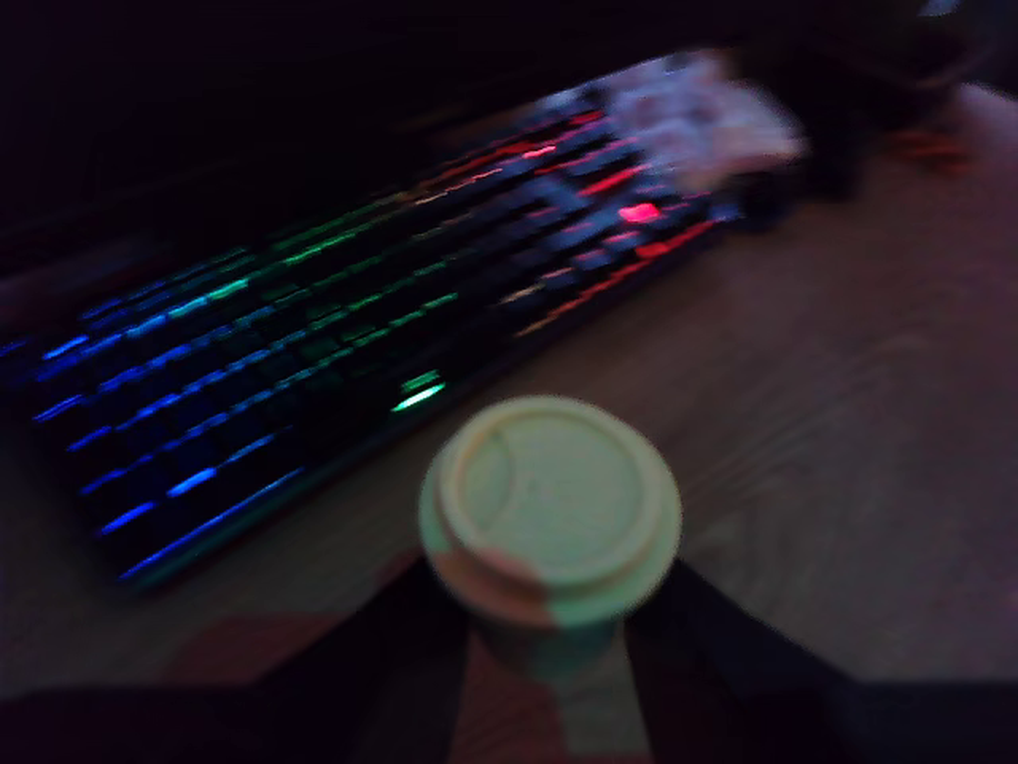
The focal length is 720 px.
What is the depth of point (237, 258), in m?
0.33
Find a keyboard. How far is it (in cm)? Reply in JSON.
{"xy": [220, 389], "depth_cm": 28.4}
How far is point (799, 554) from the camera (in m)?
0.30
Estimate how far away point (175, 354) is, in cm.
29.0
